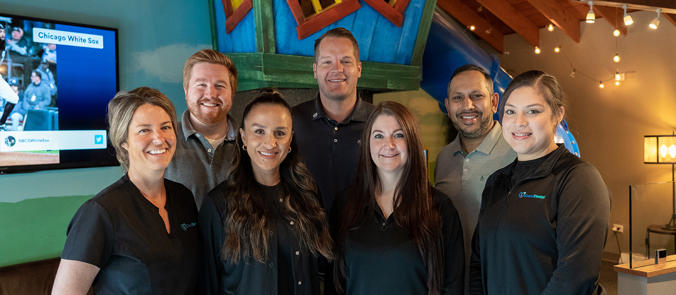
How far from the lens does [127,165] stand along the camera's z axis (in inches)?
74.3

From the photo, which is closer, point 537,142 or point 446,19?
point 537,142

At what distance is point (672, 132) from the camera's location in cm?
759

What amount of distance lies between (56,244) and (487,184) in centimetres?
313

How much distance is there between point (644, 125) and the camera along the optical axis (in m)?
7.86

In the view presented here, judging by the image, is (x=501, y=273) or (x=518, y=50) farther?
(x=518, y=50)

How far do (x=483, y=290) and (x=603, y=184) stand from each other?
0.68 metres

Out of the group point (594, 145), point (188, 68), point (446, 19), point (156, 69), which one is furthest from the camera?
point (594, 145)

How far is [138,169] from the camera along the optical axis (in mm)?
1846

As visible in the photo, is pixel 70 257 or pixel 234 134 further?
pixel 234 134

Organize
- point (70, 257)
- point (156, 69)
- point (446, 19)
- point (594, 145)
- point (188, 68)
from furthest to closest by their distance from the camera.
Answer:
1. point (594, 145)
2. point (446, 19)
3. point (156, 69)
4. point (188, 68)
5. point (70, 257)

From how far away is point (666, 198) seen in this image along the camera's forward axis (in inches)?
125

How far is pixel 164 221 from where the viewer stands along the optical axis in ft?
6.09

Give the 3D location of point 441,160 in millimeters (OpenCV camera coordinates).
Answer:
(619, 77, 2744)

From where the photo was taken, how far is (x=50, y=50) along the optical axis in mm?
3242

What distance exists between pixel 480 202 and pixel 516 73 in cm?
784

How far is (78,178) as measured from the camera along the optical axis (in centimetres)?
344

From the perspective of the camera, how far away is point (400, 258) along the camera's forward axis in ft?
6.30

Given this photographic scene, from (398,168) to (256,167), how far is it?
0.64 m

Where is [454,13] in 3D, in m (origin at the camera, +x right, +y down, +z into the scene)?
(2.13, -2.43, 8.37)

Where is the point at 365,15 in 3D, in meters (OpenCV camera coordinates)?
(0.22, -1.03, 3.59)

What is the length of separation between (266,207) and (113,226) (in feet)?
1.96

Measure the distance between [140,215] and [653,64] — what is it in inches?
340
